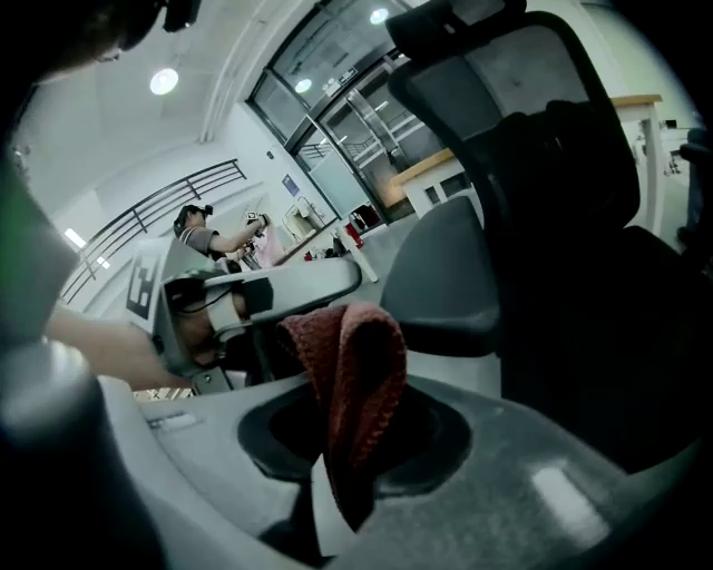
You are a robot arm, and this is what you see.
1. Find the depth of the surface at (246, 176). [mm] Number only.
3236
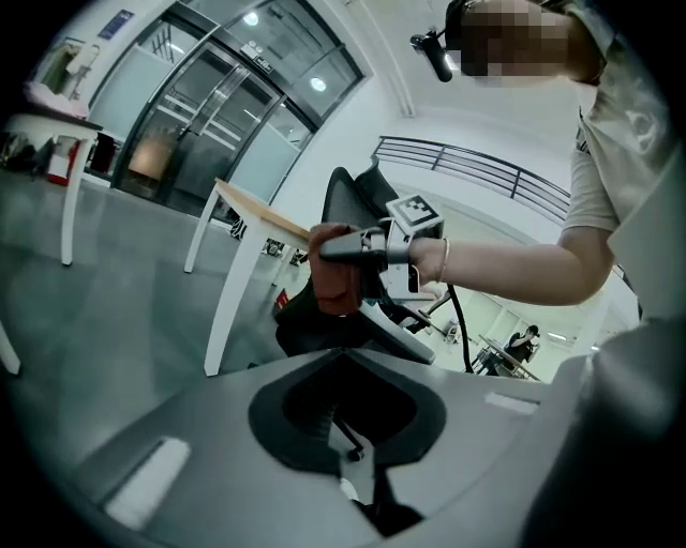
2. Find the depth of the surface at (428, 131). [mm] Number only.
2705
